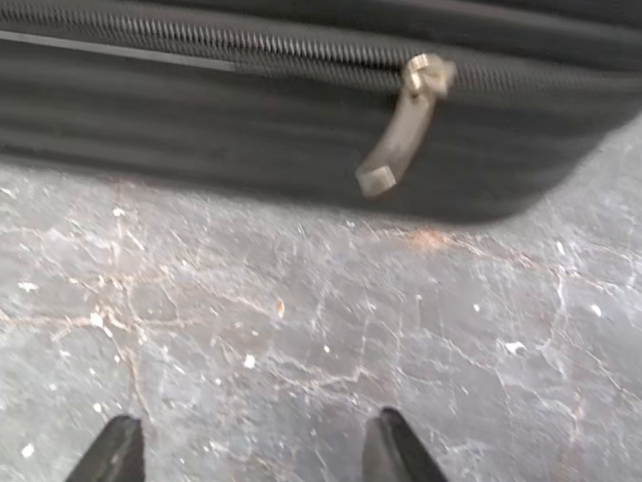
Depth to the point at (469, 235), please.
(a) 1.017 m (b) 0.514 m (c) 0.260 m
c
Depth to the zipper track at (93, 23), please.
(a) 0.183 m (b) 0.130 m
b
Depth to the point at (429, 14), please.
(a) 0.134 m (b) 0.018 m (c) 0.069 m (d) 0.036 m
a
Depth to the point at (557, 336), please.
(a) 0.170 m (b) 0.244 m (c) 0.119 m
b
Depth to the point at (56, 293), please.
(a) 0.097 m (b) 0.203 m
b
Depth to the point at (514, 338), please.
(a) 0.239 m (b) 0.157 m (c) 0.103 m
a
